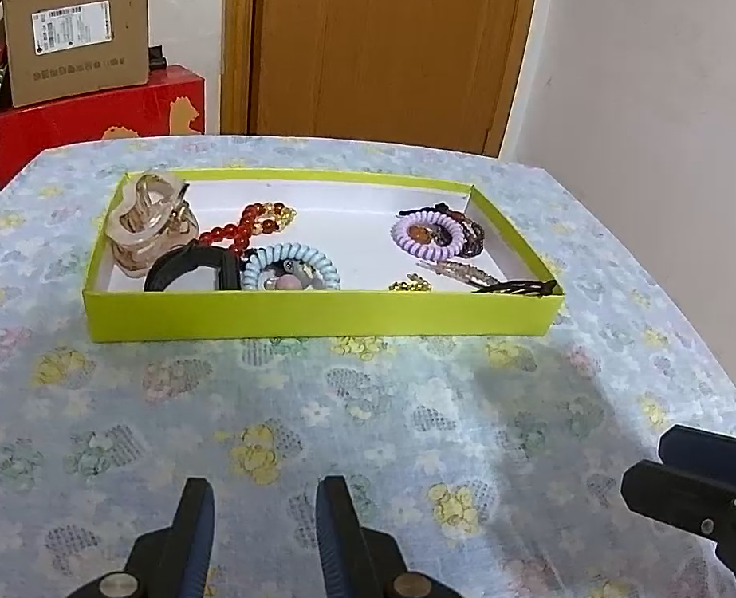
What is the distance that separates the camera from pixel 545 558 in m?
0.18

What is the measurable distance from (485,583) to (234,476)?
11.4 centimetres

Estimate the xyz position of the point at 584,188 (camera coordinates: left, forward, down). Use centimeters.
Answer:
(-67.2, 137.6, -34.7)

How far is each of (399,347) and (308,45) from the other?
0.94 metres

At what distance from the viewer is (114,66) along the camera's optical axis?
2.263ft

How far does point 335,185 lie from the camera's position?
1.229ft

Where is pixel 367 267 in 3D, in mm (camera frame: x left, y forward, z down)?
(0, 325, -21)

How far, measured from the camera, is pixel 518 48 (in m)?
1.32

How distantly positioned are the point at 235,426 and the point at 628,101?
4.580 ft

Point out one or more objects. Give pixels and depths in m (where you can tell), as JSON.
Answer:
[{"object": "lime-green tray", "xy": [316, 316], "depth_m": 0.254}, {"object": "black hairpin", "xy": [516, 287], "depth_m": 0.293}, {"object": "red bead bracelet", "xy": [248, 226]}, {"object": "black band", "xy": [190, 274]}, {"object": "table", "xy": [110, 422], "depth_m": 0.192}, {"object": "blue spiral hair tie", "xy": [293, 268]}]

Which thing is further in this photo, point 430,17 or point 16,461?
point 430,17

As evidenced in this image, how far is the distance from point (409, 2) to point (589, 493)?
117.2 cm

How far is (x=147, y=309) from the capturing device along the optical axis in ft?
0.73

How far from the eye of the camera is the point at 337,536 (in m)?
0.09

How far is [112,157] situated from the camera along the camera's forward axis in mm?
419

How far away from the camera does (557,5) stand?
4.127ft

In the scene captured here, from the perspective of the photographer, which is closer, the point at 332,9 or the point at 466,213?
the point at 466,213

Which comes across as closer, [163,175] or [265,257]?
[265,257]
